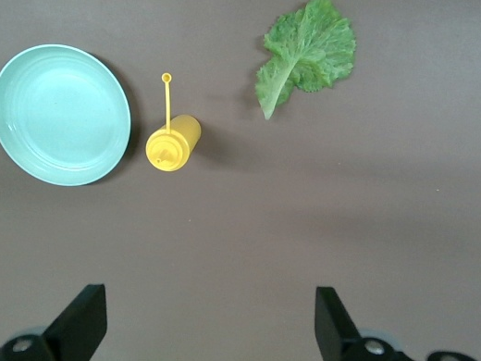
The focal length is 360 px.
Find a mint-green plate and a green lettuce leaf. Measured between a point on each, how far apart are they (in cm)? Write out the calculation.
Mint-green plate: pixel (59, 105), depth ≈ 51.6 cm
Green lettuce leaf: pixel (310, 42), depth ≈ 47.3 cm
Offset in the image plane ≈ 36.2 cm
Depth offset = 51.6 − 47.3 = 4.3 cm
Straight-line distance = √(offset in the image plane² + depth offset²) = √(36.2² + 4.3²) = 36.5 cm
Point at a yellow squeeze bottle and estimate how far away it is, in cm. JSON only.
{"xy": [170, 144], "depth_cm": 37.8}
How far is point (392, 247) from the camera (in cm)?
55.9
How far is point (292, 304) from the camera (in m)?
0.590
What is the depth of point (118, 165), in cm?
54.1
